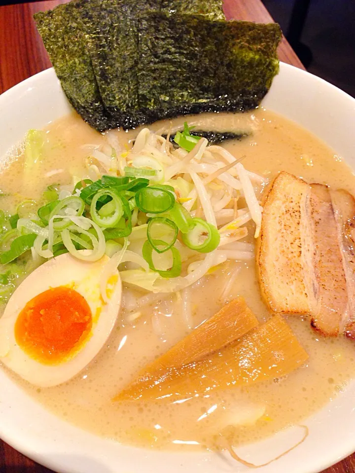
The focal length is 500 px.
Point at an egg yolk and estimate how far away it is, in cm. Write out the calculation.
Pixel: (54, 325)
Edge pixels: (25, 352), (84, 297)
Apparent size = sqrt((84 - 25)^2 + (352 - 297)^2) = 81 px
Physical size ≈ 3.0 cm
Distance = focal length * physical size / apparent size = 500 * 3.0 / 81 = 18.5 cm
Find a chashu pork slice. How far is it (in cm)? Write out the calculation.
Pixel: (323, 263)
Edge pixels: (316, 184), (329, 336)
Apparent size = sqrt((329 - 316)^2 + (336 - 184)^2) = 153 px
Physical size ≈ 6.5 cm
Distance = focal length * physical size / apparent size = 500 * 6.5 / 153 = 21.2 cm
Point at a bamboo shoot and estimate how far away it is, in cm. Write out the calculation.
Pixel: (226, 365)
Edge pixels: (114, 399), (299, 343)
Apparent size = sqrt((299 - 114)^2 + (399 - 343)^2) = 193 px
Physical size ≈ 7.5 cm
Distance = focal length * physical size / apparent size = 500 * 7.5 / 193 = 19.4 cm
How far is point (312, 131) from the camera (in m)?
0.258
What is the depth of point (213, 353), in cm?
19.6
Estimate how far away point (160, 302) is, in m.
0.213
